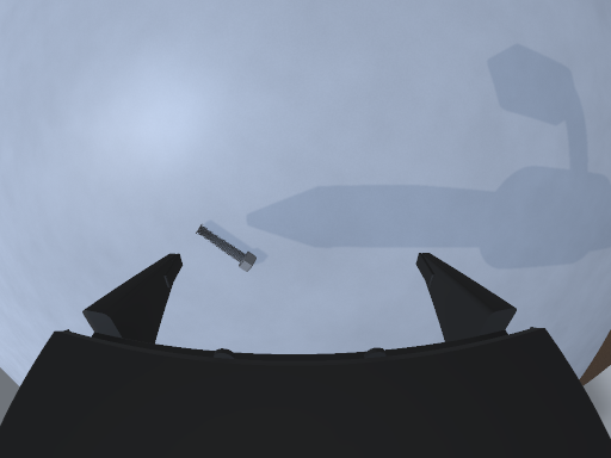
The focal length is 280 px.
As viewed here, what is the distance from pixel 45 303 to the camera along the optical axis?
0.185 meters

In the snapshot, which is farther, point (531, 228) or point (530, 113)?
point (531, 228)

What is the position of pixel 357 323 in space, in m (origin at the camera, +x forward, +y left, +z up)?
(0.170, -0.034, -0.062)

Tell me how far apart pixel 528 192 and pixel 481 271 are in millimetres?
58

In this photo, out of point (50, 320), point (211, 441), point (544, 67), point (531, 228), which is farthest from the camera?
point (50, 320)

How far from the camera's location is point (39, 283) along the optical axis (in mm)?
172

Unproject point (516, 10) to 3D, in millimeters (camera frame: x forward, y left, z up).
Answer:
(78, -107, 111)

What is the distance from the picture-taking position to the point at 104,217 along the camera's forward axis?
138 mm

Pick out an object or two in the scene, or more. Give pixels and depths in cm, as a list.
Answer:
- bolt [229, 248]: 13.7 cm

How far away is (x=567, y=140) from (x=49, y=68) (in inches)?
12.38

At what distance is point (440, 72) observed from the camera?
10.0 centimetres

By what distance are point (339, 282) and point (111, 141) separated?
150 mm

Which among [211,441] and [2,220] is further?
[2,220]

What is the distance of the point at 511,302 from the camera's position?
163 mm

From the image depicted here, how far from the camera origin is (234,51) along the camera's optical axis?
99mm

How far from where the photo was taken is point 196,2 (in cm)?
8.7

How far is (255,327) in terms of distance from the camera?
173mm

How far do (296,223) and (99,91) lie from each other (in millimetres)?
129
